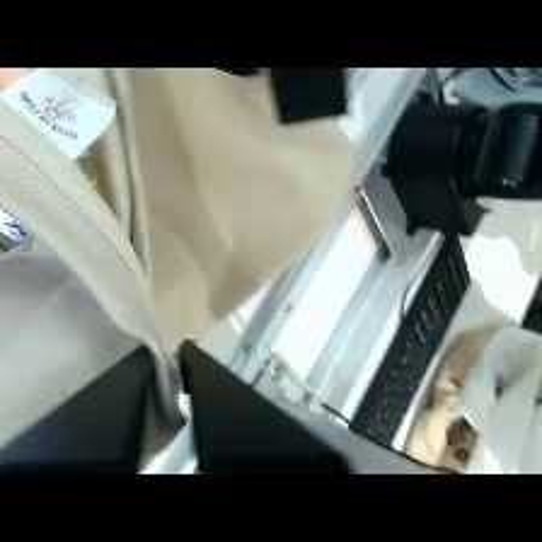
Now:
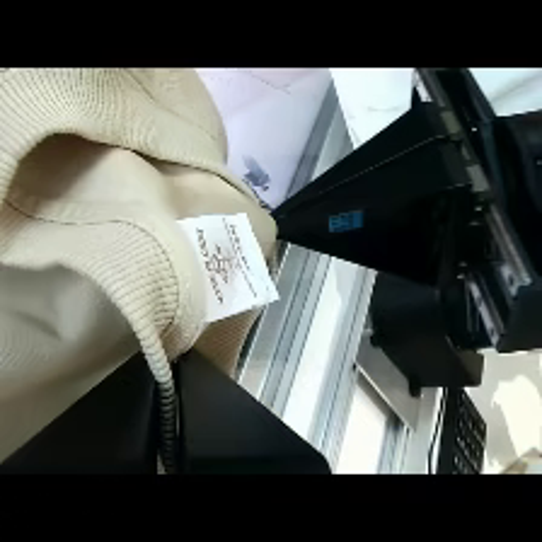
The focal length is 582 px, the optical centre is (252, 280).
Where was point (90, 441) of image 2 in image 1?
on the gripper
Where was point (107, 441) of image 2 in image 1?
on the gripper
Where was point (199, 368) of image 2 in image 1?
on the gripper
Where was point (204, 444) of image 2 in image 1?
on the gripper
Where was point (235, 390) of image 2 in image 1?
on the gripper
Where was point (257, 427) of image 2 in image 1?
on the gripper
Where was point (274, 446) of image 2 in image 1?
on the gripper
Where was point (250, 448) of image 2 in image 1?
on the gripper
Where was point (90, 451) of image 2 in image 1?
on the gripper
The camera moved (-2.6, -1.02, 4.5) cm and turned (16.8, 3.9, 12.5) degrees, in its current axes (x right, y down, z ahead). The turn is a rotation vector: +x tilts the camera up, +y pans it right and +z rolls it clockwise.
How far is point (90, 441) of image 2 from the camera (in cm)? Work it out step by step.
Match in image 1: it moves with the camera, so can't triangulate
Estimated depth ≈ 10.2 cm
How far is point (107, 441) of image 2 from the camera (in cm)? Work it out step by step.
Match in image 1: it moves with the camera, so can't triangulate
Estimated depth ≈ 10.2 cm
